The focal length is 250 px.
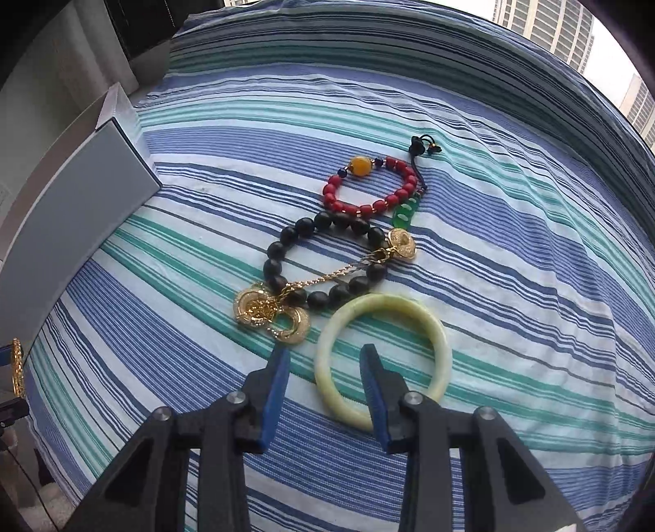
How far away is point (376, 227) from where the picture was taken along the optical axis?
15.7 centimetres

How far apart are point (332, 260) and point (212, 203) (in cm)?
11.4

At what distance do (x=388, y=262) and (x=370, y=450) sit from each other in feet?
0.376

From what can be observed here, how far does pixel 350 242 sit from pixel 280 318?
0.066 meters

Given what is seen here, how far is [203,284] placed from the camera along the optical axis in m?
0.160

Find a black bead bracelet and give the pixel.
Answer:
(283, 240)

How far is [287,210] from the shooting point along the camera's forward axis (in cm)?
17.6

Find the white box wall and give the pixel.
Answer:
(73, 222)

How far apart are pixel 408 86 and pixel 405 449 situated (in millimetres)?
372

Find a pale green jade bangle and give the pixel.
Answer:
[441,343]

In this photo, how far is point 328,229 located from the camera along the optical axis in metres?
0.167

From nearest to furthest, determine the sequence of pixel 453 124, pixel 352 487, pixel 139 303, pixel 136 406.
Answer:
pixel 352 487 → pixel 136 406 → pixel 139 303 → pixel 453 124

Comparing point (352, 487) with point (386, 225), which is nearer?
point (352, 487)

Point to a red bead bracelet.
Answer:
(370,207)

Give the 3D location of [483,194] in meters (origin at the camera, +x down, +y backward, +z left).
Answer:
(-0.075, -0.172, -0.134)

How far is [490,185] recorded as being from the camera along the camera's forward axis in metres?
0.175

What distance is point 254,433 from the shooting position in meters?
0.063

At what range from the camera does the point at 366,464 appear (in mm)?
113

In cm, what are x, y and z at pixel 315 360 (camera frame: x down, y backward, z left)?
(4.1, -13.0, 0.5)

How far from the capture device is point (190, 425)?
0.063 m

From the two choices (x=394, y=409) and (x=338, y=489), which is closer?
(x=394, y=409)
